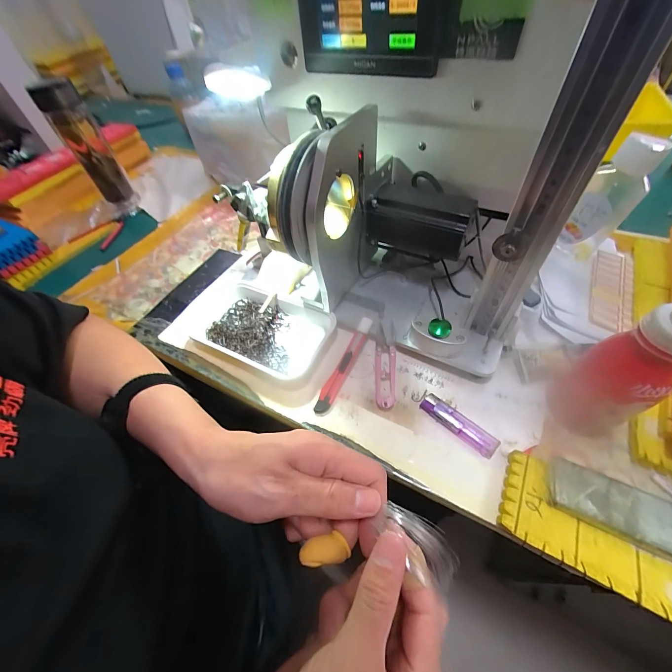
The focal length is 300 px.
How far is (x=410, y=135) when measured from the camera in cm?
36.5

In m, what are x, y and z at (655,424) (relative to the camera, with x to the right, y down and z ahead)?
(0.297, 0.082, 0.283)

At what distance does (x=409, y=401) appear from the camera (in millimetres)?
324

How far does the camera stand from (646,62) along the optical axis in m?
0.16

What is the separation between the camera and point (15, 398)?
212 millimetres

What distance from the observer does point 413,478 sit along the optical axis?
27.8 centimetres

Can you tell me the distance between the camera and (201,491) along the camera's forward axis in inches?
8.28

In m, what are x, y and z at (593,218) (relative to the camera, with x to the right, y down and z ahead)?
(0.339, -0.154, 0.401)

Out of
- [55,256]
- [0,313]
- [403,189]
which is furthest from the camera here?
[55,256]

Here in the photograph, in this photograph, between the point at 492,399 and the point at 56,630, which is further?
the point at 492,399

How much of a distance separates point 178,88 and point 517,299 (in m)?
1.86

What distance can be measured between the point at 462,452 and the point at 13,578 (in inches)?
12.30

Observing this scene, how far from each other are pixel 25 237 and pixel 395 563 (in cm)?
86.8

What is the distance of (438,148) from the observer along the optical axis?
13.98 inches

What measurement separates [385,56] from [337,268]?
21.9 cm

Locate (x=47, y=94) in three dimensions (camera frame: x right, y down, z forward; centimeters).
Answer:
(-62.3, -52.1, 65.8)

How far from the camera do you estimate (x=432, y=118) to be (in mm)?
328

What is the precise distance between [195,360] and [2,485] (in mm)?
228

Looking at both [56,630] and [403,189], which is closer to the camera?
[56,630]

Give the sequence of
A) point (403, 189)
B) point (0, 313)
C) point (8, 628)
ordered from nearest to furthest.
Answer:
point (8, 628), point (0, 313), point (403, 189)

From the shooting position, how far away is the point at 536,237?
24.4 centimetres

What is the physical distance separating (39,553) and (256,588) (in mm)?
253

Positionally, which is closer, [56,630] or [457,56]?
[56,630]
